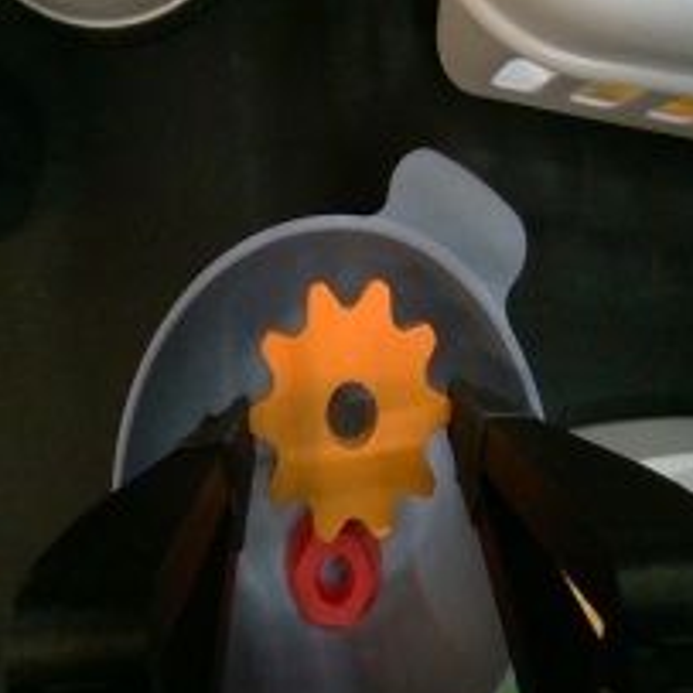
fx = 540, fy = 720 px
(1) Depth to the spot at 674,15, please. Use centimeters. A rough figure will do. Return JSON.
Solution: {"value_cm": 10}
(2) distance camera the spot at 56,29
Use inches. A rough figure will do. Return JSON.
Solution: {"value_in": 8}
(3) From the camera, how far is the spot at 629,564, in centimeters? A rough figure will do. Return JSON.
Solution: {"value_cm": 7}
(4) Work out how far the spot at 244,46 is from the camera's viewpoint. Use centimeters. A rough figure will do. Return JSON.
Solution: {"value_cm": 20}
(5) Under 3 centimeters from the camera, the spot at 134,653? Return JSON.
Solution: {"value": false}
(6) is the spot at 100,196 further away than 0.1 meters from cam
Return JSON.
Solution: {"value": true}
